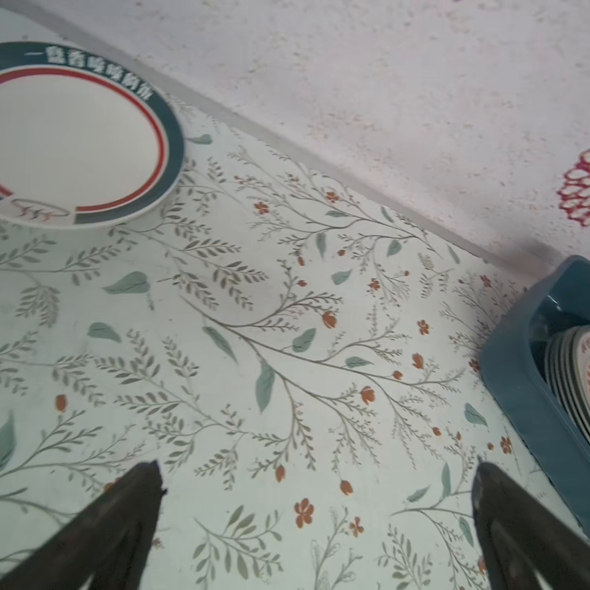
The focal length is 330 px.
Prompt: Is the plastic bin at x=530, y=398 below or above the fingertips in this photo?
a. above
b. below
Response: a. above

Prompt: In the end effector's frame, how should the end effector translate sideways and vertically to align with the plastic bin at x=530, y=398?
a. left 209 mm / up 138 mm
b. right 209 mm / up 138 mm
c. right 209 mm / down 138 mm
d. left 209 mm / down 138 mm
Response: c. right 209 mm / down 138 mm

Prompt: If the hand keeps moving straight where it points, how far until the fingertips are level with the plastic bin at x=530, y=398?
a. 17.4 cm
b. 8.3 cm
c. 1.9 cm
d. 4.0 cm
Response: a. 17.4 cm

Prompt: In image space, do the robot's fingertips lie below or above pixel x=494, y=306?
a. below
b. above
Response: a. below

